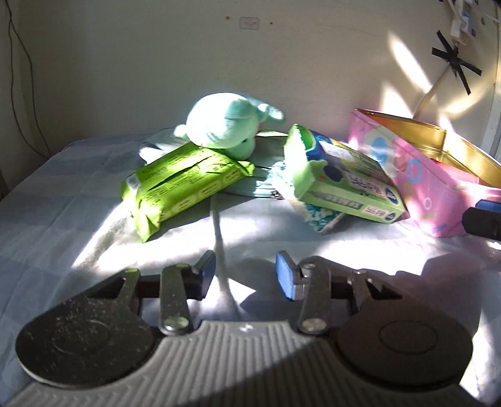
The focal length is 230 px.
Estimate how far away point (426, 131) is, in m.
0.407
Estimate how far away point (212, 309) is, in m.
0.144
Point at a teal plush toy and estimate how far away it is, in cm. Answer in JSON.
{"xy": [225, 122], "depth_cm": 19.2}
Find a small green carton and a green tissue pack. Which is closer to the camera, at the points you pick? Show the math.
Small green carton: at (333, 175), depth ≈ 17.8 cm
Green tissue pack: at (192, 172), depth ≈ 22.0 cm
Depths: 17.8 < 22.0
Answer: small green carton
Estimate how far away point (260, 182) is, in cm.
24.3
